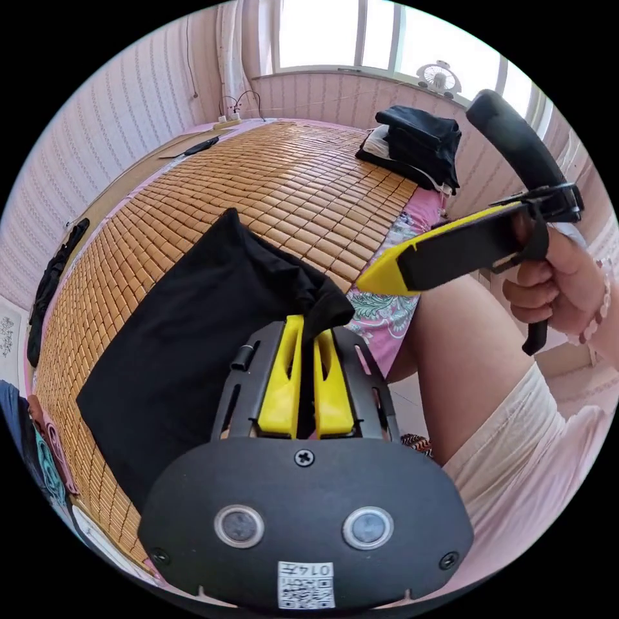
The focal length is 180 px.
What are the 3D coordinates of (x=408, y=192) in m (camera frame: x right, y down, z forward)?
(0.262, -0.333, 0.384)

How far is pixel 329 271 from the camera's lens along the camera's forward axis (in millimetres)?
270

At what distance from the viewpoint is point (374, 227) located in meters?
0.316

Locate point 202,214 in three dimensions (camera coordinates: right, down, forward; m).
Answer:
(-0.253, -0.234, 0.338)

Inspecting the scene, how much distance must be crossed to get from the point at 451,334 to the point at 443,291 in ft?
0.277

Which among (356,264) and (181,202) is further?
(181,202)

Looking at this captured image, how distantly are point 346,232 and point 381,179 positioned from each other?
0.911 ft

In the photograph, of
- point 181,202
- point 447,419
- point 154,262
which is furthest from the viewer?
point 181,202

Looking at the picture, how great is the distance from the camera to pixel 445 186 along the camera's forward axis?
388mm

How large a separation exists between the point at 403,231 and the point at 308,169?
1.035 ft

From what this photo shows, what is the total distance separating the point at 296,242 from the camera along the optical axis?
11.52 inches

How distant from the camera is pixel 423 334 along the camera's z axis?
0.283 m

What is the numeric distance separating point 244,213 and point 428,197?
0.497 metres

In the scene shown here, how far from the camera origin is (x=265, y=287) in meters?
0.248

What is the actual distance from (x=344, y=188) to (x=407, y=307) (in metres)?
0.314

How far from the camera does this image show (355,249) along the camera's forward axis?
0.953 ft

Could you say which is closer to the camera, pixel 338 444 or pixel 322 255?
pixel 338 444

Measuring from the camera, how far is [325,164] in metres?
0.424

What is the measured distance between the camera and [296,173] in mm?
397

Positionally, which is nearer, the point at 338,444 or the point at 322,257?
the point at 338,444

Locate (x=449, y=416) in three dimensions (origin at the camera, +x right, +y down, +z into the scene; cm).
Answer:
(20.8, 15.3, 20.0)

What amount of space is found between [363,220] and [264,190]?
0.244 meters

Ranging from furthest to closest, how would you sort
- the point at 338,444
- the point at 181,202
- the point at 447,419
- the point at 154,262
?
1. the point at 181,202
2. the point at 154,262
3. the point at 447,419
4. the point at 338,444
